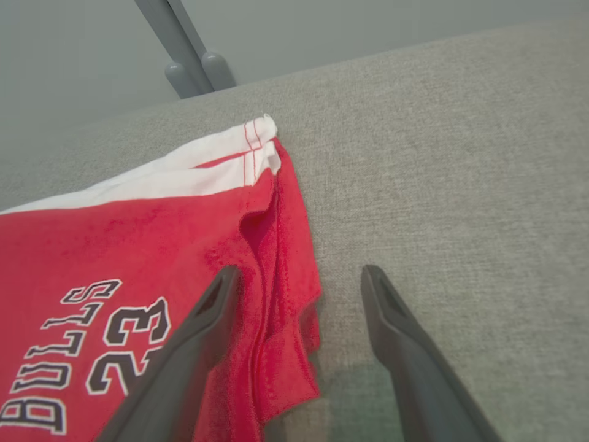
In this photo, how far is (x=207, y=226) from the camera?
131 mm

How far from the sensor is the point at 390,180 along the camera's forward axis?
0.132 m

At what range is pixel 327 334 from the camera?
0.333ft

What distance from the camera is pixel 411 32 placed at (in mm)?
458

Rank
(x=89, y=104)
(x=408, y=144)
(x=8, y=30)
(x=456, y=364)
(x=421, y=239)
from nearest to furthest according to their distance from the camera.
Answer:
(x=456, y=364) → (x=421, y=239) → (x=408, y=144) → (x=8, y=30) → (x=89, y=104)

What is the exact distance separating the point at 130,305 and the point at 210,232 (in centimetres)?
4.2

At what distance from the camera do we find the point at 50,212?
15.2 cm

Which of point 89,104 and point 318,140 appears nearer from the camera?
point 318,140

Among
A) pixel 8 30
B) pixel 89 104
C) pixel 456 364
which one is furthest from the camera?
pixel 89 104

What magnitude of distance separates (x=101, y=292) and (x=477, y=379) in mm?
140

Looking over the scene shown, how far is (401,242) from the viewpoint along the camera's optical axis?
0.115 metres

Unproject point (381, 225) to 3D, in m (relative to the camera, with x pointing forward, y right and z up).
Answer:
(0.121, 0.035, -0.002)

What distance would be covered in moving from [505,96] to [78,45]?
2.005 feet

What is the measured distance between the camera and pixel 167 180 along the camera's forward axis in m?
0.153

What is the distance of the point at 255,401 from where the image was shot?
8.8 centimetres

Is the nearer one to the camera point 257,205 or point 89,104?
point 257,205

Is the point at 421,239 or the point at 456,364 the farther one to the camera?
the point at 421,239

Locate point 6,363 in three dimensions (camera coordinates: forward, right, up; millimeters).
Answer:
(108, -111, -54)

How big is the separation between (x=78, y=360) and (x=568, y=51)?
26.0 cm

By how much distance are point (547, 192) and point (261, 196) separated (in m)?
0.112

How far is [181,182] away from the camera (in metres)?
0.150

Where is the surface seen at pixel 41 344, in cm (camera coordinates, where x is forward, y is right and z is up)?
(11.0, -9.7, -4.7)

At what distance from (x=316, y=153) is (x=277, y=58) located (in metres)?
0.421
